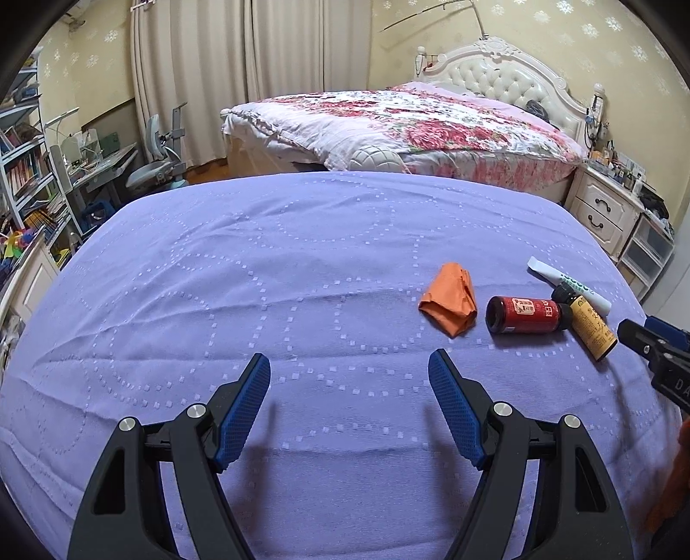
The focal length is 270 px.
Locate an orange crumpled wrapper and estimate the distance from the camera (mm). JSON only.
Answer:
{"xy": [449, 302], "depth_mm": 158}

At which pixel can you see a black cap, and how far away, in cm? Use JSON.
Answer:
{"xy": [566, 316], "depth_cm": 14.0}

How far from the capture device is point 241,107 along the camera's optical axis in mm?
1158

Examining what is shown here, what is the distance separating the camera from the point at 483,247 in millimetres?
219

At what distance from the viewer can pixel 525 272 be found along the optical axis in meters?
0.20

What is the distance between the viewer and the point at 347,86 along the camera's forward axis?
2.32 metres

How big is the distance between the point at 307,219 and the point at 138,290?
178 millimetres

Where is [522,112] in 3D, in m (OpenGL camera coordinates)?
(1.148, 1.174, -1.172)

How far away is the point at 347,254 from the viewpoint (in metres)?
0.21

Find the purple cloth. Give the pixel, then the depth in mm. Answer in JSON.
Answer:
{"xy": [302, 280], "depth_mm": 189}

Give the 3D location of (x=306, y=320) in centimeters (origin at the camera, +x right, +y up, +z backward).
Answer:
(-2.6, -2.0, -16.3)

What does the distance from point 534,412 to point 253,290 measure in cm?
20.1

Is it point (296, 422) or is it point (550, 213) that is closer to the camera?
point (296, 422)

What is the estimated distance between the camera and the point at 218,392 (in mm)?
84

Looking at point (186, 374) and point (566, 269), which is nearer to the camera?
point (186, 374)

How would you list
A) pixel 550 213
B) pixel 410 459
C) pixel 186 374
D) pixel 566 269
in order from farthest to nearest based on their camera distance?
pixel 550 213 > pixel 566 269 > pixel 186 374 > pixel 410 459

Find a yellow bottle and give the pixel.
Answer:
(593, 330)

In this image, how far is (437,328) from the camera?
6.26 inches

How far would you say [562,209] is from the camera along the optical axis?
0.986 feet

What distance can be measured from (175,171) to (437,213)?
7.026 feet

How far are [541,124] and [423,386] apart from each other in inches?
71.32
